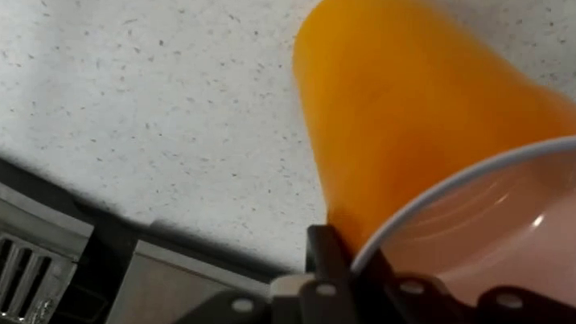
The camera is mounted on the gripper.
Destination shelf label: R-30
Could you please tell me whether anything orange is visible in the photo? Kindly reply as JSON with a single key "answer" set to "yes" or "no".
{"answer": "yes"}
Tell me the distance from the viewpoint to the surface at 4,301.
33.9 cm
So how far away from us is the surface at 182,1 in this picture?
24.8 cm
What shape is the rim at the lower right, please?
Curved and rounded
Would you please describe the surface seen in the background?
A pale, speckled surface
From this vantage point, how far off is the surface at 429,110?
14.5 cm
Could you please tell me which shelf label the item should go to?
R-30
